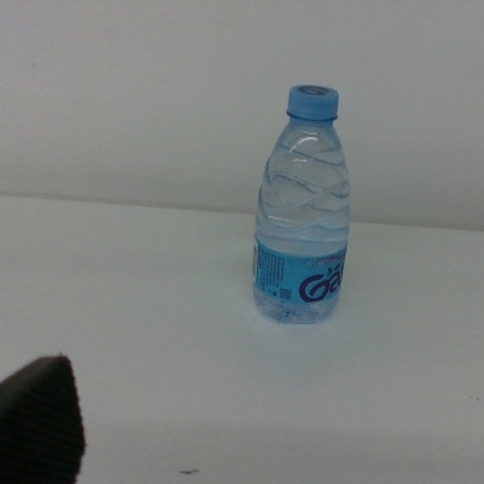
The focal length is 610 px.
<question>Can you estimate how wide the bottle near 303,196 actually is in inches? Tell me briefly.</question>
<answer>roughly 2.4 in</answer>
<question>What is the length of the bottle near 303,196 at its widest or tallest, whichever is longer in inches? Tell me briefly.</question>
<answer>I'd guess 6.3 in.</answer>
